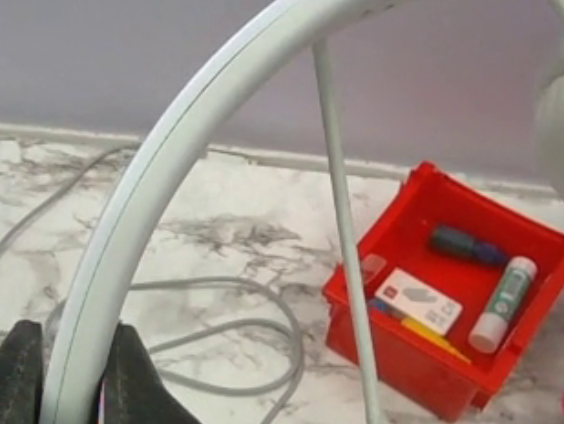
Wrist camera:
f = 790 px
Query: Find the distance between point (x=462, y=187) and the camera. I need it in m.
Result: 0.647 m.
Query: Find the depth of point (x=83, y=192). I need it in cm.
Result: 66.0 cm.
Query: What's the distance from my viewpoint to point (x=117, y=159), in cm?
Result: 68.7 cm.
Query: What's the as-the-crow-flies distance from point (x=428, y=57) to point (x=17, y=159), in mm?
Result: 350 mm.
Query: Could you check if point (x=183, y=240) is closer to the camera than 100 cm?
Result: Yes.
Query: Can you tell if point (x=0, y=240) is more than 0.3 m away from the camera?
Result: Yes.
